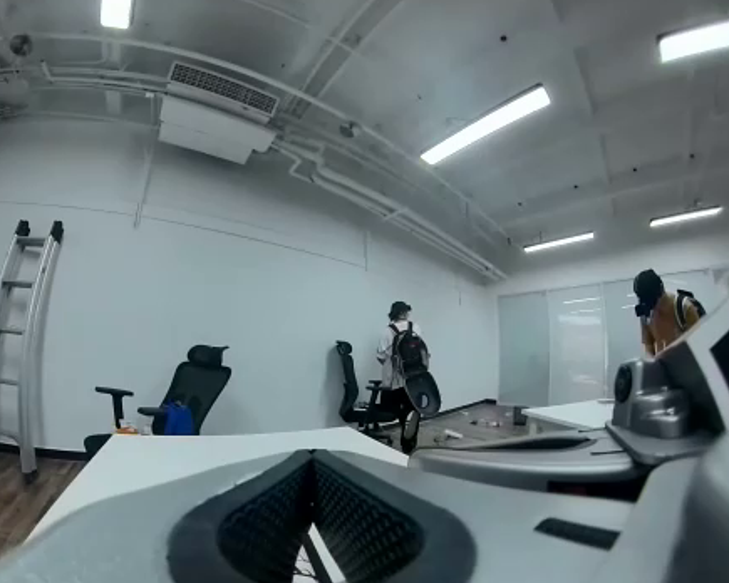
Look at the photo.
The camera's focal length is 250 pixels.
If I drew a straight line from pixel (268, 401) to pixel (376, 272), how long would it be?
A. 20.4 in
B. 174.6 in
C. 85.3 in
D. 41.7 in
C
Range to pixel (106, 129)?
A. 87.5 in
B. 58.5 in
B
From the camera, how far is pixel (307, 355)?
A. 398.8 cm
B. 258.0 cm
B
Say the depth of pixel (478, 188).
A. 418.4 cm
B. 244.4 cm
A
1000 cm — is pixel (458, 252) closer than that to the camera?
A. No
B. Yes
B
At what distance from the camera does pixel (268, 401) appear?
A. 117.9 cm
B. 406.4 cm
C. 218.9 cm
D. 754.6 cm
C
